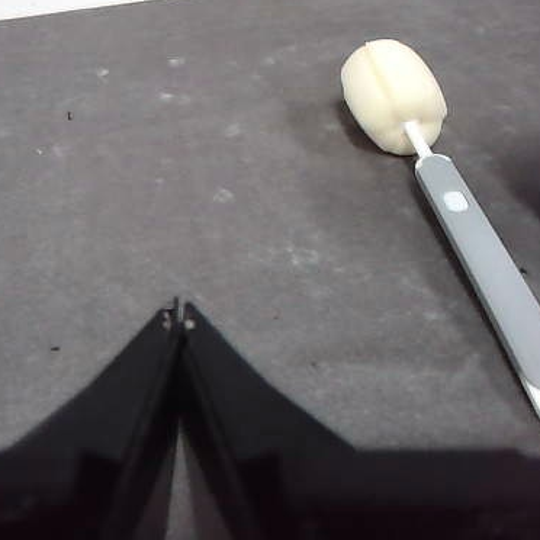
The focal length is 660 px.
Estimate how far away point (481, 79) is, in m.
0.476
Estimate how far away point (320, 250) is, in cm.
33.4
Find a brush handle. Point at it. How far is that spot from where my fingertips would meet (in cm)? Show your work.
Where the fingertips would meet: at (177, 325), depth ≈ 13.3 cm
Brush handle: at (539, 357), depth ≈ 24.8 cm
Forward = object depth - fingertip depth = 24.8 - 13.3 = 11.5 cm
Right of the fingertips ≈ 13.5 cm
Down from the fingertips ≈ 3.5 cm
Total distance = √(forward² + right² + down²) = √(11.5² + 13.5² + 3.5²) = 18.1 cm
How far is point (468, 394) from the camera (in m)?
0.253
